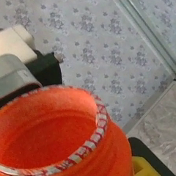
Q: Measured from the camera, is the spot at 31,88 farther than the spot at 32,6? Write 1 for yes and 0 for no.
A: 0
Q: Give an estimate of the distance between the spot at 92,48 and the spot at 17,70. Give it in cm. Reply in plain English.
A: Best guess: 70.8cm.
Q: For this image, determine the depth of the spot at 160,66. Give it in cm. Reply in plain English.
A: Close to 90.8cm.
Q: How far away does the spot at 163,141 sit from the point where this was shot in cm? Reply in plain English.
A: About 69.8cm from the camera.
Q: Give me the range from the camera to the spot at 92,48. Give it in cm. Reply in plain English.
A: Estimated at 81.7cm.
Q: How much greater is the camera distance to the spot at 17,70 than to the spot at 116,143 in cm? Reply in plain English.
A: Just about 3.5cm.
